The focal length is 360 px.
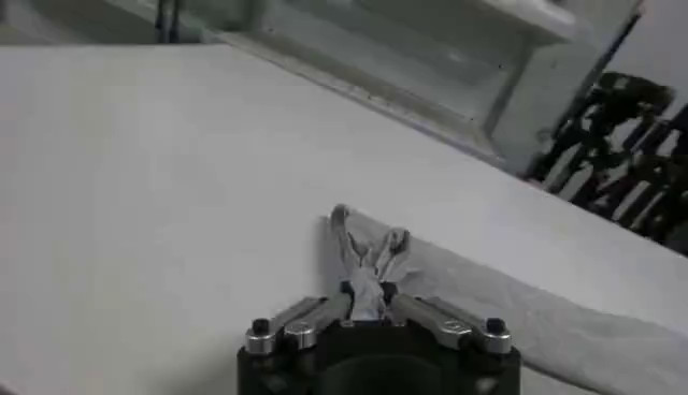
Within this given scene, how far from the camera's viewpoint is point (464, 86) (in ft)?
4.143

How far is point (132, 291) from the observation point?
0.559 ft

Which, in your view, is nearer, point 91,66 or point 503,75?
point 91,66

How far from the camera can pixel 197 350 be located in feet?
0.518

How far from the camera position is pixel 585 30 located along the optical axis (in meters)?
0.857

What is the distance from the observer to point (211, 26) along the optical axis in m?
1.028

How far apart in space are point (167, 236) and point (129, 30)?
1211 mm

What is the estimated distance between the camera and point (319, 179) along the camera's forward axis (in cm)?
34.2

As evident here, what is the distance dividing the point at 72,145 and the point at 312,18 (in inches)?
46.14

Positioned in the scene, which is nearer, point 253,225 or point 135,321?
point 135,321

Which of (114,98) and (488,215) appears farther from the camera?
(488,215)

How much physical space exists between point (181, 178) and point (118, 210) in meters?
0.058

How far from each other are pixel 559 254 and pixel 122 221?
0.434m

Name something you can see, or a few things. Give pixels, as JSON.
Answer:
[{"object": "fabric", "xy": [517, 310]}]

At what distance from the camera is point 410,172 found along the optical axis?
0.453 m

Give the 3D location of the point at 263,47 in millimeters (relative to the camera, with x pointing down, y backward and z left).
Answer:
(-466, -1066, 244)

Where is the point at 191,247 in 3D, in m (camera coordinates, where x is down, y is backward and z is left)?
(0.027, -0.208, 0.090)

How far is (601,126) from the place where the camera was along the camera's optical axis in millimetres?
1043
